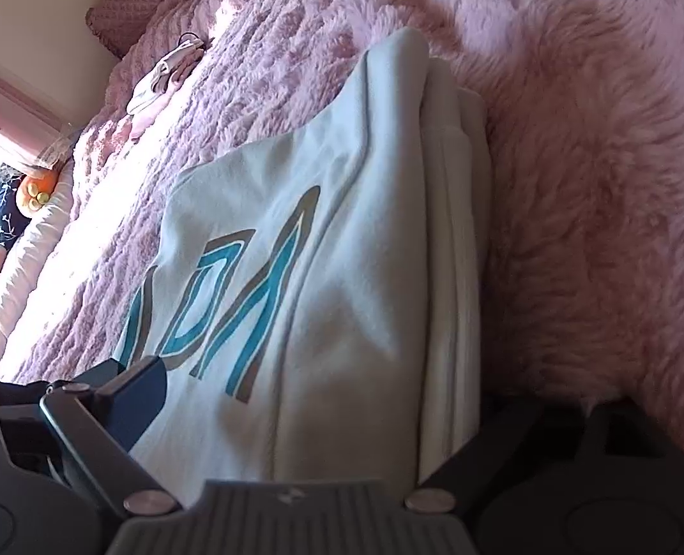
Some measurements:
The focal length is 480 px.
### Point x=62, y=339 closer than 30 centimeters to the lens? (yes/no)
no

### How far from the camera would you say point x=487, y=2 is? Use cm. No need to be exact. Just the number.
19

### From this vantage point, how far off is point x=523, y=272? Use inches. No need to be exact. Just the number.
5

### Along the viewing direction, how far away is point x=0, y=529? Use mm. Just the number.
45

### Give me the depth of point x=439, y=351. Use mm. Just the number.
108

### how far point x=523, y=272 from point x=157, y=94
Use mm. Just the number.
1274

